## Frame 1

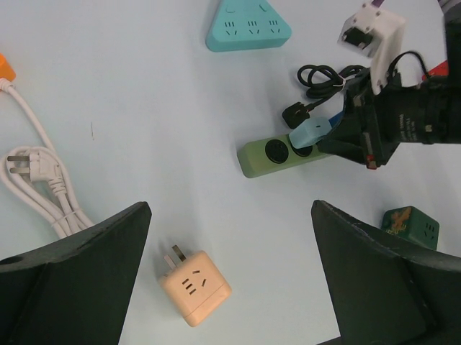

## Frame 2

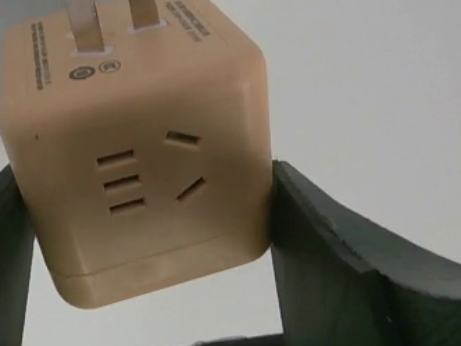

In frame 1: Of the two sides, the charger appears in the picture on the right.
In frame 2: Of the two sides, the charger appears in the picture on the left.
